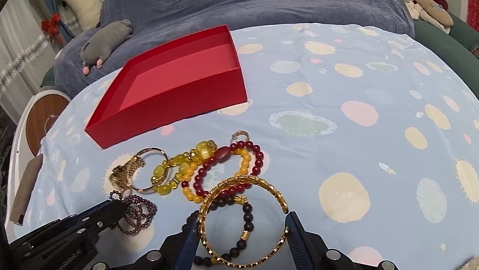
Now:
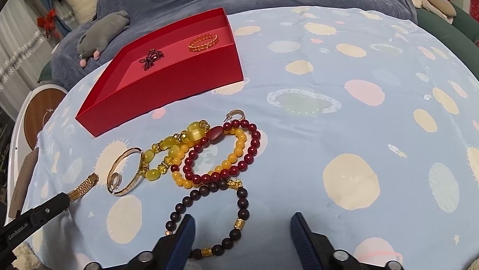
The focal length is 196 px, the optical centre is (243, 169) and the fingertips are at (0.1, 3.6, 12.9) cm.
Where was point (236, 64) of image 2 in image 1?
[241, 86]
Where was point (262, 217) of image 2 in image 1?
[264, 230]
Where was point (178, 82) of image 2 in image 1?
[186, 101]
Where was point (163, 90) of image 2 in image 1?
[170, 108]
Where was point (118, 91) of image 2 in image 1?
[127, 107]
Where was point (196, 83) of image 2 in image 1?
[202, 103]
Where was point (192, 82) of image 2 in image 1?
[199, 102]
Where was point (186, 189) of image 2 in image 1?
[196, 204]
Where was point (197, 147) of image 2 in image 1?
[206, 165]
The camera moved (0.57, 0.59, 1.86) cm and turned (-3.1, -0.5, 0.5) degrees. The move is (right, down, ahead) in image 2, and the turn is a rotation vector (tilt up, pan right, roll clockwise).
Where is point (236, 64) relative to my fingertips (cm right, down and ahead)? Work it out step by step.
Match in image 1: (241, 86)
Lens distortion: too large to triangulate
Depth by eye ≈ 19.1 cm
Right of the camera ≈ -0.7 cm
Down from the camera ≈ -11.4 cm
Offset = (right, down, depth) − fingertips = (-0.7, -11.4, 19.1) − (0.1, 3.6, 12.9) = (-0.8, -15.0, 6.2) cm
Between the fingers? no
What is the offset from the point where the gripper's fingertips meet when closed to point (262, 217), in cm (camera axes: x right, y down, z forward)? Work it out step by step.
Match in image 1: (264, 230)
Lens distortion: small
Without the rotation = (264, 230) rotated by (3.1, 0.5, -0.5) degrees = (266, 218)
Disparity in x = 266 − 262 = 4 px, too small to triangulate
Depth by eye ≈ 13.4 cm
Right of the camera = (x − centre x) × depth / focal length = (262 − 243) × 13.4 / 196 = 1.3 cm
Down from the camera = (y − centre y) × depth / focal length = (217 − 169) × 13.4 / 196 = 3.3 cm
Offset = (right, down, depth) − fingertips = (1.3, 3.3, 13.4) − (0.1, 3.6, 12.9) = (1.2, -0.3, 0.5) cm
Between the fingers? maybe
